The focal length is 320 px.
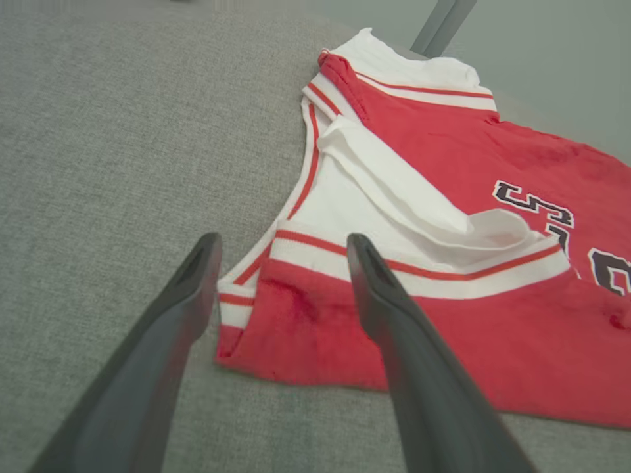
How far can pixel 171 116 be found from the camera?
6.37 inches

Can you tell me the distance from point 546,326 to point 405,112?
16.1cm

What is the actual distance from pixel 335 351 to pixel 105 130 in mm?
146

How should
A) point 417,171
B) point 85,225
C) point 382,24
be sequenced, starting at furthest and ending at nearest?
point 382,24 → point 417,171 → point 85,225

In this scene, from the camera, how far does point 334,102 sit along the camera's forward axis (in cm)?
21.2

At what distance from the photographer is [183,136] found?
157mm

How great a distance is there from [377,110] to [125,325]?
8.11 inches

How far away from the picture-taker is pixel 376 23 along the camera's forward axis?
2.026 ft

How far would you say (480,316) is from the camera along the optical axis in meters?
0.172

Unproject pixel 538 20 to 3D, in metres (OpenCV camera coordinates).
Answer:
(0.395, -0.382, 0.589)

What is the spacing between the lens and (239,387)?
4.51 inches

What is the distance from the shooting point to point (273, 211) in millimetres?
155

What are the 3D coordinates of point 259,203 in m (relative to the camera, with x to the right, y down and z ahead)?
(-0.027, -0.016, 0.154)

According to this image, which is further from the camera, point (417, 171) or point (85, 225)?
point (417, 171)

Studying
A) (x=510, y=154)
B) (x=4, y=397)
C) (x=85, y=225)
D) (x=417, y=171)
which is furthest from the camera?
(x=510, y=154)

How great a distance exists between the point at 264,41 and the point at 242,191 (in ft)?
0.520

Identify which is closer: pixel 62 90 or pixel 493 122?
pixel 62 90

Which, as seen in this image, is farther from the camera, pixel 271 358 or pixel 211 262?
pixel 271 358

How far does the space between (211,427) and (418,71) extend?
291 mm

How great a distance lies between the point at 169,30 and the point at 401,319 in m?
0.238

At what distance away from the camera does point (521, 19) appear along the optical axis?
1.924 feet

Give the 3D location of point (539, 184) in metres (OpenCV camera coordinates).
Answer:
(0.168, -0.039, 0.261)

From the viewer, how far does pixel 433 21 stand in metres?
0.615
